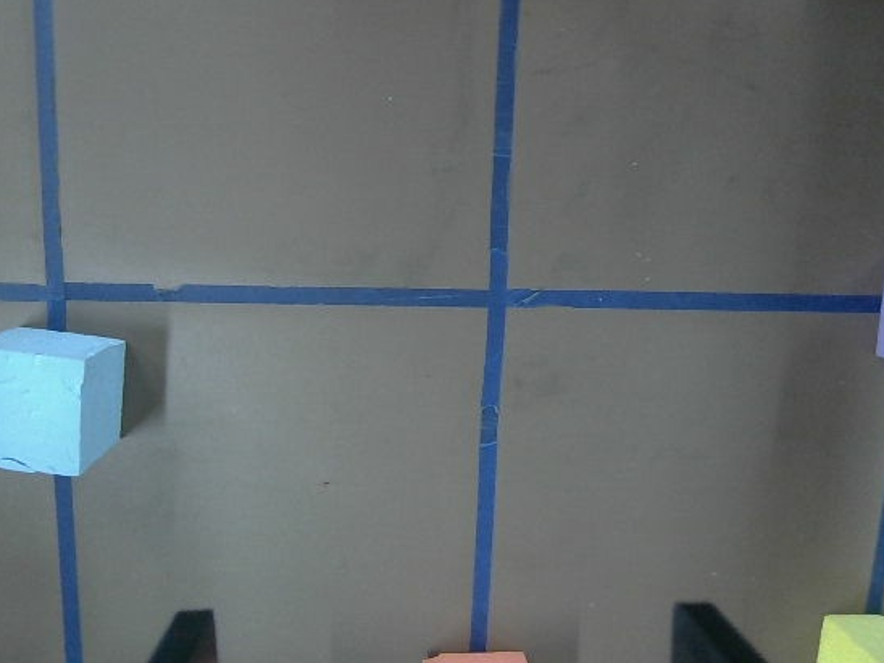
sideways offset the block at (42, 405) vs gripper
a) right by 18 cm
b) left by 18 cm
b
How far must I push the gripper forward so the fingertips line up with the block at (42, 405)?
a) 21 cm
b) 5 cm
c) 41 cm
d) 10 cm
a
in gripper frame, up/down to the block at (42, 405)? No need to be exact.
Up by 1 cm
